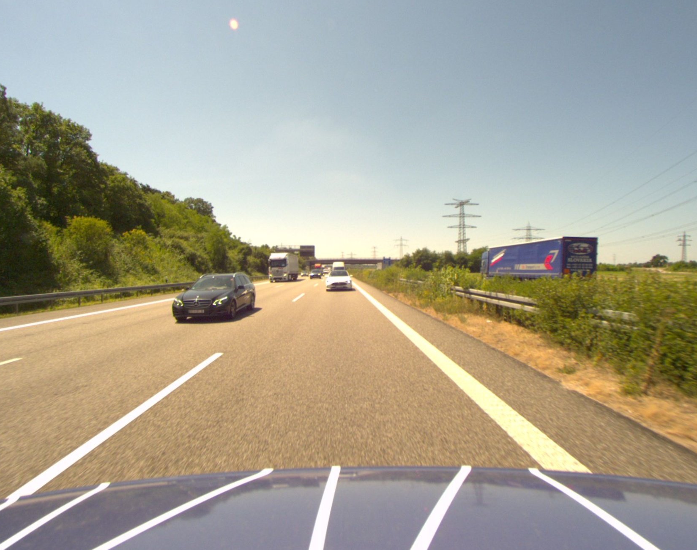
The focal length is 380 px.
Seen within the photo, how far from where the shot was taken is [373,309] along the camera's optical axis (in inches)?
600

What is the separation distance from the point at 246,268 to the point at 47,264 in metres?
48.7

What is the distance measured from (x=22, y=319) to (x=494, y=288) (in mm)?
17063

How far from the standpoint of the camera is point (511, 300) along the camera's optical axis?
948 cm

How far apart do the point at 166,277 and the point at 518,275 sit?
32344mm

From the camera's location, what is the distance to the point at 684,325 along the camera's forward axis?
170 inches

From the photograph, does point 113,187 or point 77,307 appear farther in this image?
point 113,187

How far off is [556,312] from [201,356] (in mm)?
6836

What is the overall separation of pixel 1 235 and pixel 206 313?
50.5 ft

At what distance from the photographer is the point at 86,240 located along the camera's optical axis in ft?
93.8

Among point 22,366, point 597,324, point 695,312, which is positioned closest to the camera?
point 695,312

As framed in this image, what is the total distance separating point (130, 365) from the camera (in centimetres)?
686

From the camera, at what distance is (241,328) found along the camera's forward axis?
11108mm

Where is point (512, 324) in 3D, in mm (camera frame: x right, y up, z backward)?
(4315, -1326, -10354)

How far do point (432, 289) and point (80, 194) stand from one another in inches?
1352

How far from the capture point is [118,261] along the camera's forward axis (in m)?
32.4

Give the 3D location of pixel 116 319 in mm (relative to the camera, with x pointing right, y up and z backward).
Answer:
(-8623, -1647, -14009)

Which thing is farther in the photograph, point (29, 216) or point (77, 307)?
point (29, 216)

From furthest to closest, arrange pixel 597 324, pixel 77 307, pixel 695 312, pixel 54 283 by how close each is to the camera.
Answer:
pixel 54 283, pixel 77 307, pixel 597 324, pixel 695 312

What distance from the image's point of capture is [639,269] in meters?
6.89

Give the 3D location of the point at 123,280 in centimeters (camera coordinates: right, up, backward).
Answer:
(-1701, -41, -2844)

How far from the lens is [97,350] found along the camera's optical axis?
8291 millimetres

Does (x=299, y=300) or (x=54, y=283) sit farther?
(x=54, y=283)
